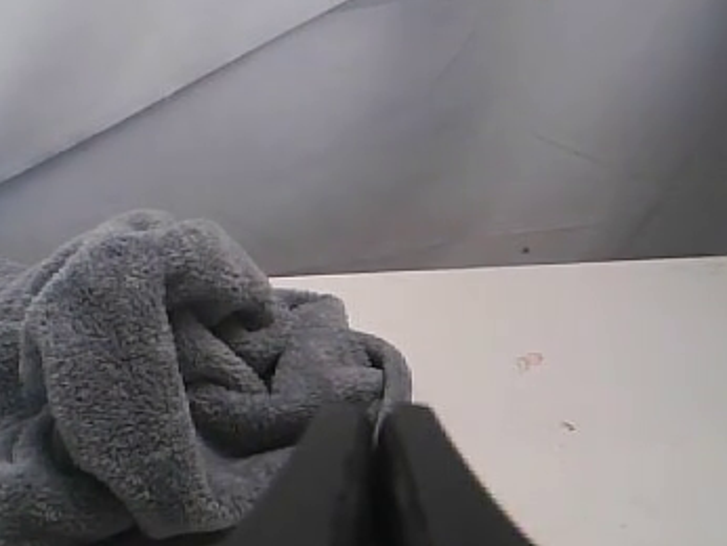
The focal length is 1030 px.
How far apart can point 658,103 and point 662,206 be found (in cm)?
9.7

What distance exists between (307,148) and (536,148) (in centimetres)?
20.7

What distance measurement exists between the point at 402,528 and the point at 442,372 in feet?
1.65

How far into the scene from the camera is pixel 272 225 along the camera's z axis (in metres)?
0.97

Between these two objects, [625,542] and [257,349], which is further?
[257,349]

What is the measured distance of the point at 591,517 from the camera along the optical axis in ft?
1.52

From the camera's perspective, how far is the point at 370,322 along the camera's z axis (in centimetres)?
65.2

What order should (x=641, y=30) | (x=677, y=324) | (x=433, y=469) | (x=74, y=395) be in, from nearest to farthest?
(x=433, y=469) → (x=74, y=395) → (x=677, y=324) → (x=641, y=30)

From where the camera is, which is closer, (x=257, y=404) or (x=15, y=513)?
(x=15, y=513)

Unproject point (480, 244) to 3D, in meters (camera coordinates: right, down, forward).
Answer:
(0.109, -0.027, 0.970)

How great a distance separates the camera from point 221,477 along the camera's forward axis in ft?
1.48

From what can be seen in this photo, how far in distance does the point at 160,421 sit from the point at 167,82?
54.7 centimetres

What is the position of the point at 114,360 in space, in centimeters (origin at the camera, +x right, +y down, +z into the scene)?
(-10.1, 3.5, 42.1)

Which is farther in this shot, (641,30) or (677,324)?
(641,30)

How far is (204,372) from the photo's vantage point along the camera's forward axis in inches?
18.79

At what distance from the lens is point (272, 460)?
475mm

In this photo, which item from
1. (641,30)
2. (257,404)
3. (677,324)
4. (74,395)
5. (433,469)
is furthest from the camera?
(641,30)

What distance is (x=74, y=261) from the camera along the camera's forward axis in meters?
0.44

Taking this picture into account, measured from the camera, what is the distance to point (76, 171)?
0.95m

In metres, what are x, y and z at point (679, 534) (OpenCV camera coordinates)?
(0.135, 0.112, 0.450)

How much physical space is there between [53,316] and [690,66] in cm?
63.7

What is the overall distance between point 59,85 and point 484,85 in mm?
374

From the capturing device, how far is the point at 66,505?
0.43 metres
